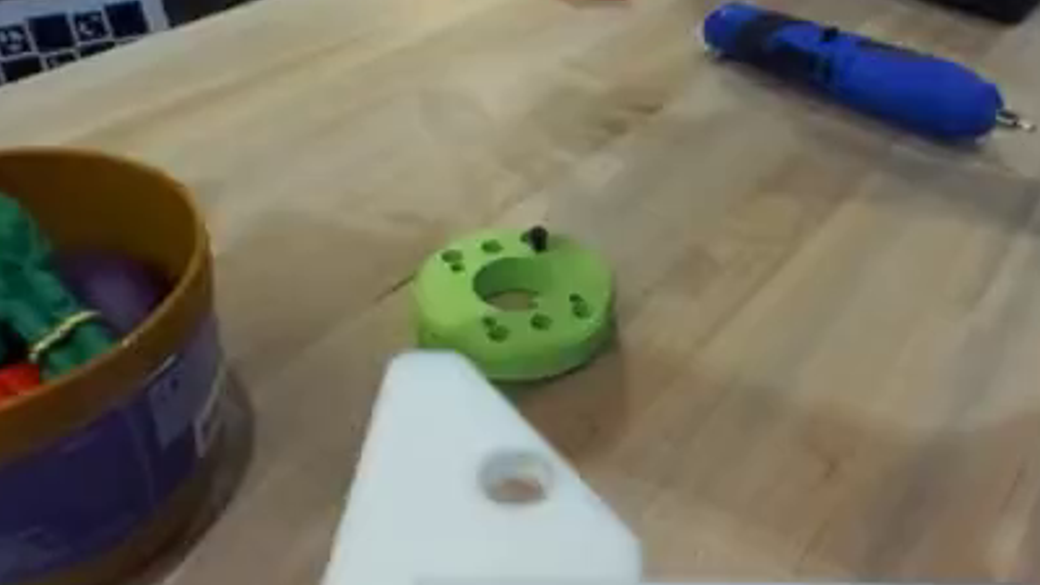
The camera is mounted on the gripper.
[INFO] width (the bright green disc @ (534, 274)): 83 millimetres
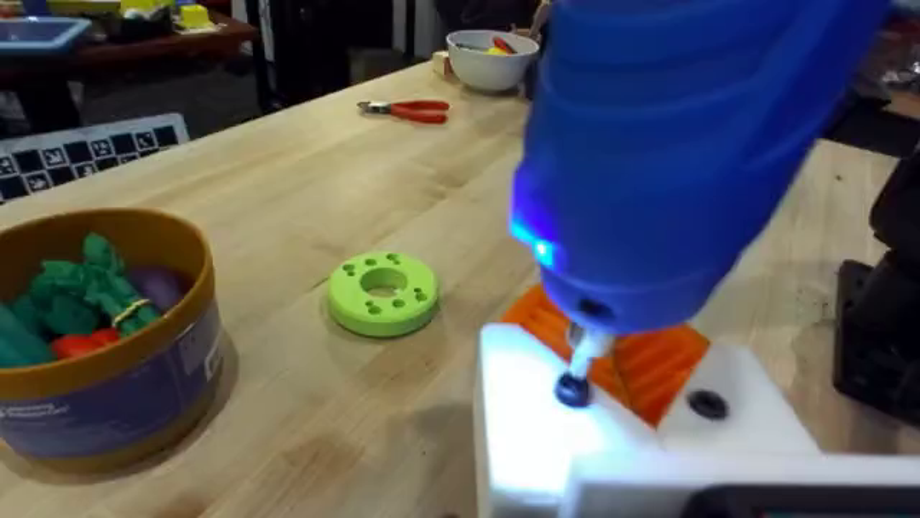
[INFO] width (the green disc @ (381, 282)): 82 millimetres
